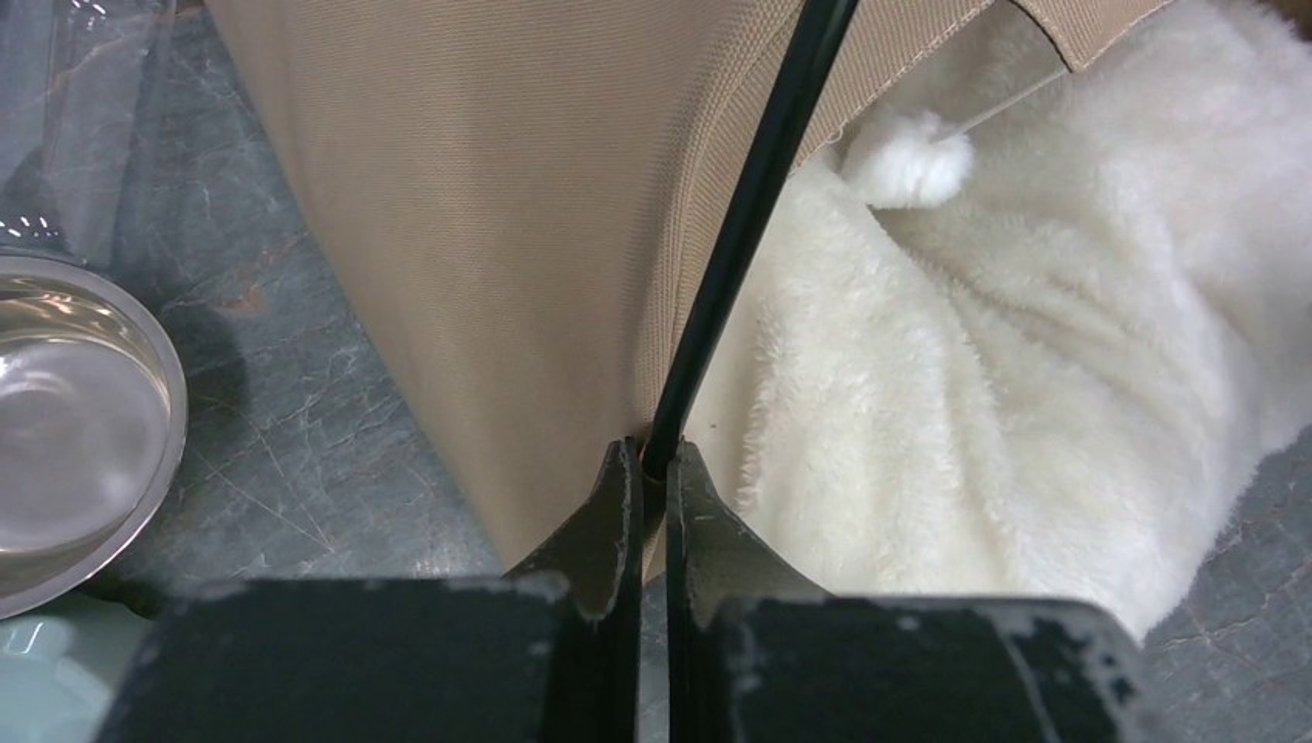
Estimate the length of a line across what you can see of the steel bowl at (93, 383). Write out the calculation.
Actual size ≈ 11.5 cm
Opposite edges: (93, 274), (93, 573)
Apparent size = 573 − 274 = 299 px
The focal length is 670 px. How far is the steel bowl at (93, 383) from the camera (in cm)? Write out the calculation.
Distance from the camera = focal length × actual size / apparent size = 670 × 11.5 / 299 = 25.8 cm
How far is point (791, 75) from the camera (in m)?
0.087
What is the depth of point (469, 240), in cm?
17.4
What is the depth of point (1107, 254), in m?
0.203
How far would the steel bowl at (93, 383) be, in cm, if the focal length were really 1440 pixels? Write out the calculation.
Distance from the camera = focal length × actual size / apparent size = 1440 × 11.5 / 299 = 55.4 cm
